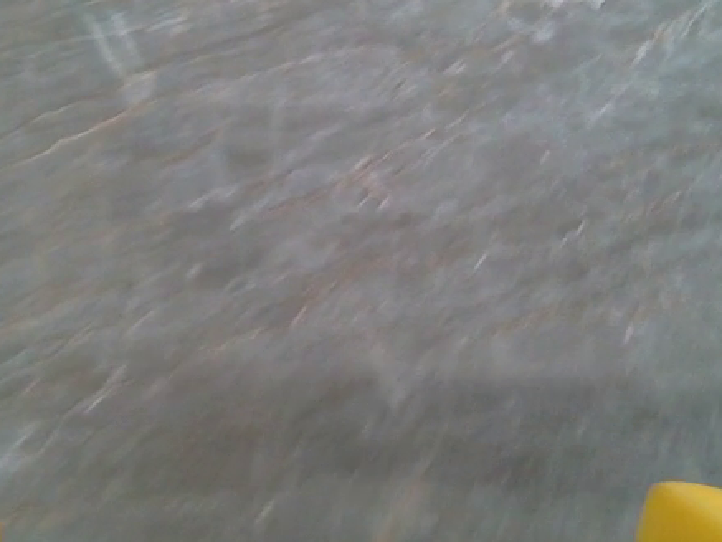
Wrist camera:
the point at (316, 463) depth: 0.162 metres
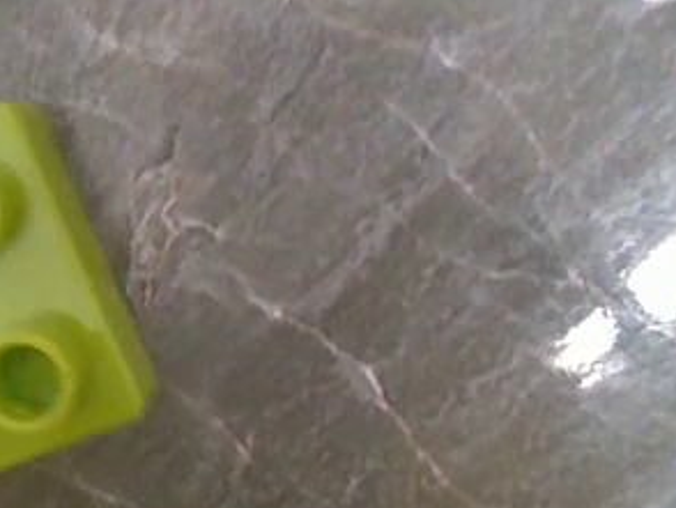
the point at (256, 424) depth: 0.091 metres
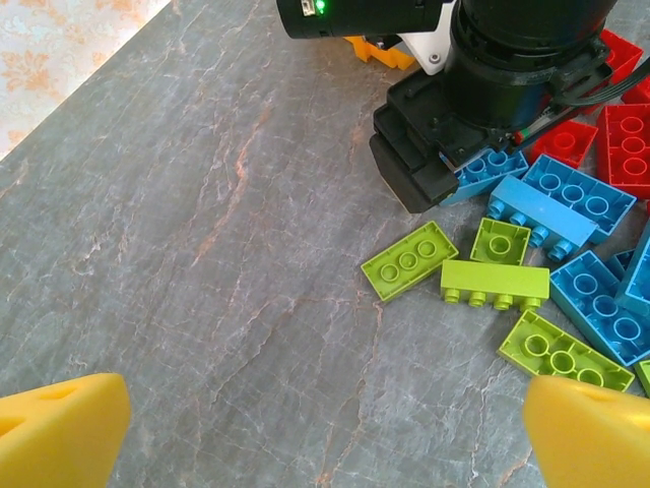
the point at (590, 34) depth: 0.152 metres
